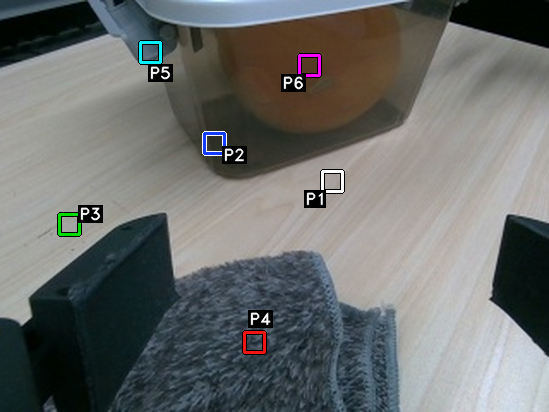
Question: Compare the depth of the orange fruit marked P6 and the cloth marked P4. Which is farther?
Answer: The orange fruit

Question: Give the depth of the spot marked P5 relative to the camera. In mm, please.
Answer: 213 mm

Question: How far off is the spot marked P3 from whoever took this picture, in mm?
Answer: 258 mm

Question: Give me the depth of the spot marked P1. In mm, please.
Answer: 287 mm

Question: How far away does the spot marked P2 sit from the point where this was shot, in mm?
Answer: 264 mm

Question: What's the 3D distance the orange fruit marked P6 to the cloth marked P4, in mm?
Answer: 177 mm

